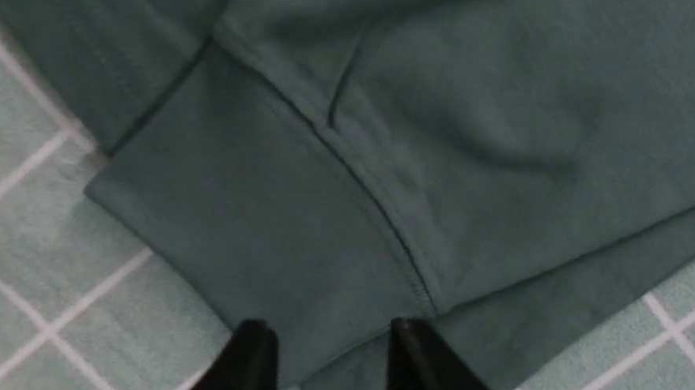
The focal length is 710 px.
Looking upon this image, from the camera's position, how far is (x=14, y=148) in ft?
0.633

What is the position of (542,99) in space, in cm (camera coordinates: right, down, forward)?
(5.4, -2.6, 20.0)

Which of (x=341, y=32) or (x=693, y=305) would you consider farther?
(x=693, y=305)

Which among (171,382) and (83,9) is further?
(171,382)

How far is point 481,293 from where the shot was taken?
0.693 feet

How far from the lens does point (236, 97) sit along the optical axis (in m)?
0.193

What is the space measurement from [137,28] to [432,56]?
8.0cm

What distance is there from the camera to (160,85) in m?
0.192

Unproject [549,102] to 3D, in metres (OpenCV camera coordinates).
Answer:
(0.056, -0.026, 0.200)

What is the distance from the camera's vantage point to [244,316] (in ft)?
0.678

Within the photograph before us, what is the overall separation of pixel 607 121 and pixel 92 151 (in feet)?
0.470

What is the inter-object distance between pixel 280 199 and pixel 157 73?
0.048m

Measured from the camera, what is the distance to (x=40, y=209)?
0.197 metres

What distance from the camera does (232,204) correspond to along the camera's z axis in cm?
20.0

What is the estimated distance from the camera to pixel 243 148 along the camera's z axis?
0.197 metres

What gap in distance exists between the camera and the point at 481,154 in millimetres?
203

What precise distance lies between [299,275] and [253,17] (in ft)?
0.242

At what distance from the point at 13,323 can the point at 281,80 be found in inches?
4.12

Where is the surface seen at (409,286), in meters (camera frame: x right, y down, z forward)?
(0.018, 0.027, 0.209)

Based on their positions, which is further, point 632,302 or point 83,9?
point 632,302

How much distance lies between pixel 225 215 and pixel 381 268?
0.047 m
